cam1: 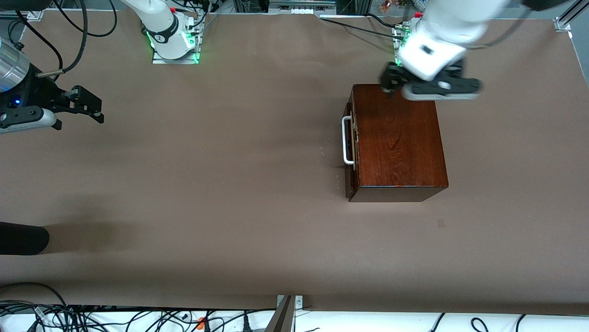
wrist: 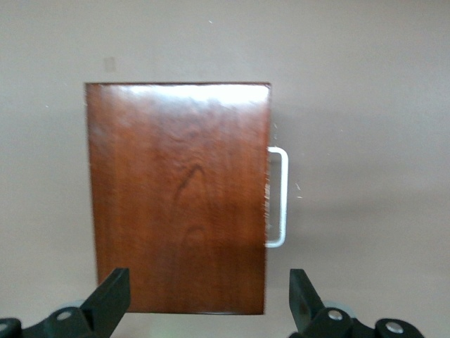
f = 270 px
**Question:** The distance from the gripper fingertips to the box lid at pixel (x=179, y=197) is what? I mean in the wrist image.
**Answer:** 235 millimetres

